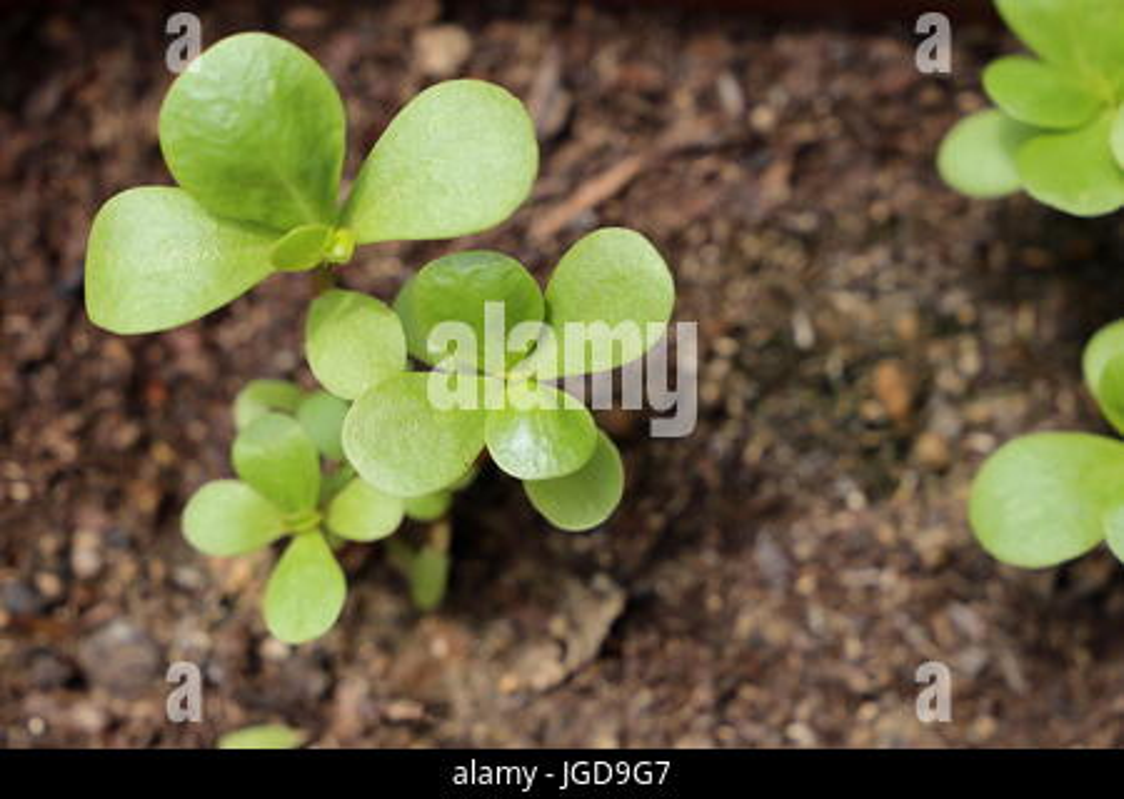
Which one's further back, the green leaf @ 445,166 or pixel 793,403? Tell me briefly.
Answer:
Pixel 793,403 sits farther back.
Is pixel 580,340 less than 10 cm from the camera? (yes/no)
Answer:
No.
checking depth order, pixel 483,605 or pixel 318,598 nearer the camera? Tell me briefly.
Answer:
Pixel 318,598 is closest.
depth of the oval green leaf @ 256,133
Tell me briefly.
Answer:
It's about 16.9 cm away.
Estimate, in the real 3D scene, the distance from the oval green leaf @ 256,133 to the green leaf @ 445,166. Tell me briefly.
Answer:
Approximately 1.7 cm.
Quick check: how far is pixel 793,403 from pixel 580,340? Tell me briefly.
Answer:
approx 6.1 cm
